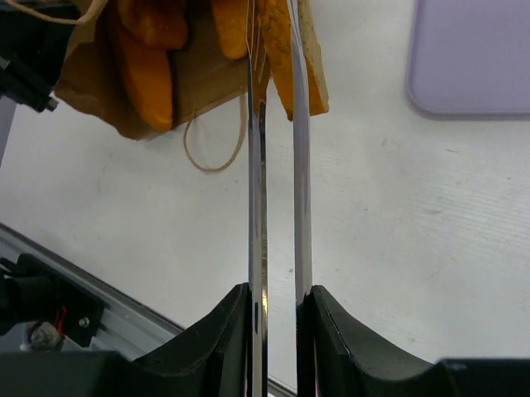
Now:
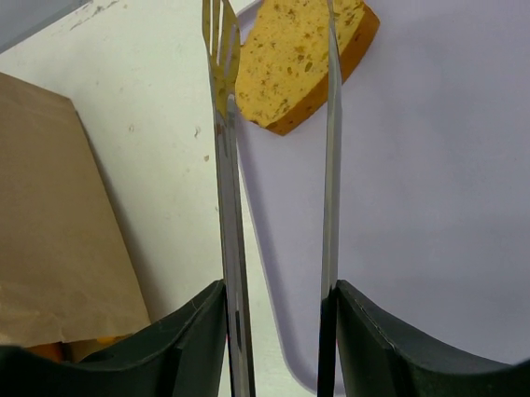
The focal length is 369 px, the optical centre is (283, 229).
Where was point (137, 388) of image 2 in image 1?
on the gripper
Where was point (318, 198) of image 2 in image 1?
out of view
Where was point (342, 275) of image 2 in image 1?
[479, 27]
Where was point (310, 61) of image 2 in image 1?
out of view
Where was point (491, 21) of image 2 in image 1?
out of view
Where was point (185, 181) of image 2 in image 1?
out of view
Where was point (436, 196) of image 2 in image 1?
out of view
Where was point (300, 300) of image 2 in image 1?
[432, 44]
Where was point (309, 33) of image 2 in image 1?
out of view
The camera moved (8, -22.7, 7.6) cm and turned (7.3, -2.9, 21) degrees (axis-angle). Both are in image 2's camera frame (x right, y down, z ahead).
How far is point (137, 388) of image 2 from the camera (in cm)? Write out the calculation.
Match in image 1: it moves with the camera, so can't triangulate
Estimated depth ~ 5.5 cm
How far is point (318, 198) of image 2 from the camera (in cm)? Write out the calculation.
Match in image 1: out of view, so can't triangulate
Estimated depth ~ 27.9 cm
